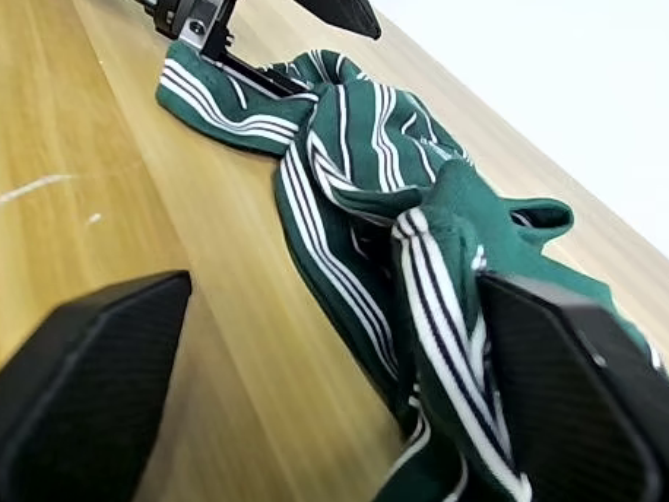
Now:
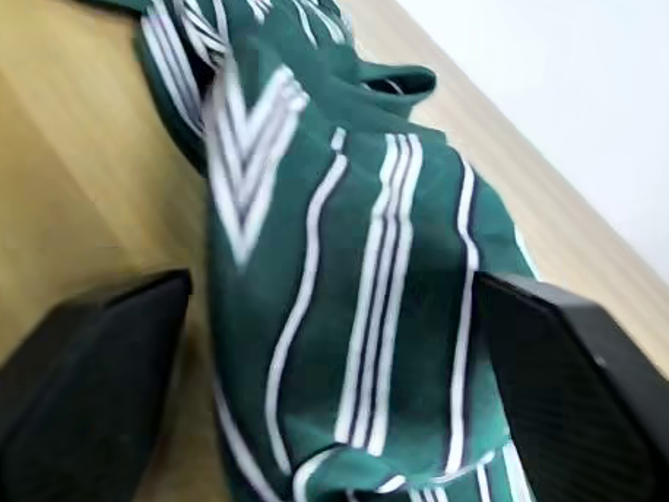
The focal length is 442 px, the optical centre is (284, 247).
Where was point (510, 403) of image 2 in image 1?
on the gripper
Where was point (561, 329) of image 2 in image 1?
on the gripper
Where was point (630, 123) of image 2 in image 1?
out of view
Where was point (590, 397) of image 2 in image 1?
on the gripper
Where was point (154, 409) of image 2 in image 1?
on the gripper
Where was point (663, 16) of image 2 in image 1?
out of view
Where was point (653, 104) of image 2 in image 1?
out of view
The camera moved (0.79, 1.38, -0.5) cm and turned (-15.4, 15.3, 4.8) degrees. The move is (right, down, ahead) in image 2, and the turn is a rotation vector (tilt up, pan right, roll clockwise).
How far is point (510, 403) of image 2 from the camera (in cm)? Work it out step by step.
In image 1: it moves with the camera, so can't triangulate
Depth ≈ 8.2 cm
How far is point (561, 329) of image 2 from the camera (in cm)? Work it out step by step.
In image 1: it moves with the camera, so can't triangulate
Depth ≈ 6.7 cm
